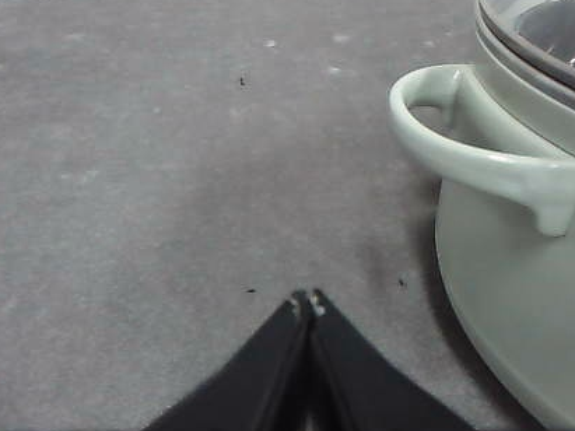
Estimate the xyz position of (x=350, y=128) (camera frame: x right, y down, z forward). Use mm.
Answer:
(43, -60, 431)

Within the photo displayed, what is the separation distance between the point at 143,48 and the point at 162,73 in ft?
0.20

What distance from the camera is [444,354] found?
270 millimetres

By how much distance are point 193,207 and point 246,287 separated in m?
0.07

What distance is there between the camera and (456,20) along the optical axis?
1.936ft

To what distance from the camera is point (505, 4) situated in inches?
9.58

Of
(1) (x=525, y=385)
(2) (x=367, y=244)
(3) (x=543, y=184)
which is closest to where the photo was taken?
(3) (x=543, y=184)

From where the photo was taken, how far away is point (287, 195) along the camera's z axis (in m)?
0.37

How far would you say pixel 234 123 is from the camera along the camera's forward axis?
443 millimetres

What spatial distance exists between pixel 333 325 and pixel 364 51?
458 millimetres

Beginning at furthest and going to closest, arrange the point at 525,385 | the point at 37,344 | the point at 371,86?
the point at 371,86
the point at 37,344
the point at 525,385

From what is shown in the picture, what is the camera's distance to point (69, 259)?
331 mm

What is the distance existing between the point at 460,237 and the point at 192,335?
126 mm

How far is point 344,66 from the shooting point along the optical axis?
20.29 inches

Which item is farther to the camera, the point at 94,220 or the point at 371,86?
the point at 371,86

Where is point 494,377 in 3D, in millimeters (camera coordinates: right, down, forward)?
(84, 65, 259)

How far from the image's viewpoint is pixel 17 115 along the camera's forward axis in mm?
468

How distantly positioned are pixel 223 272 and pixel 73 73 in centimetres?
29.1

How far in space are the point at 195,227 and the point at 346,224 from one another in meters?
0.08

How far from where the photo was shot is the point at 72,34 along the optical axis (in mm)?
600

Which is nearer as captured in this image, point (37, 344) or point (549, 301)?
point (549, 301)

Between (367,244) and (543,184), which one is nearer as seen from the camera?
(543,184)

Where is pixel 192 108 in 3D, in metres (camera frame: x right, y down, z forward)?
(-0.070, -0.079, 0.464)
